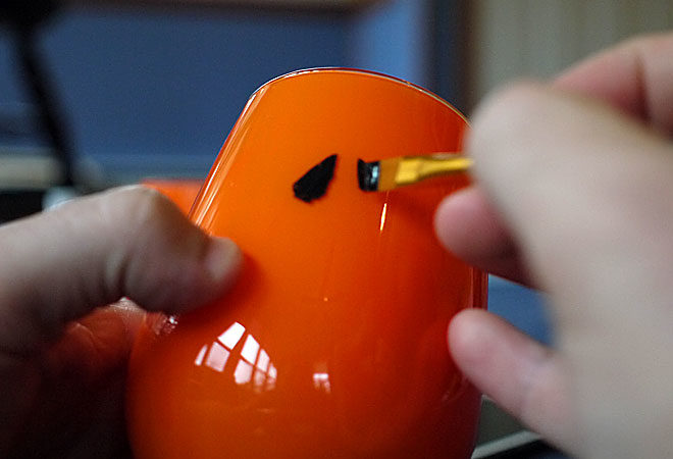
Q1. how wide the paintbrush at (408, 169) is? Measure in inches.
A1. Approx. 0.3 inches.

Q2. How far does the paintbrush at (408, 169) lie from the point of view of this shot? Measure in inches.
A2. Approx. 9.9 inches.

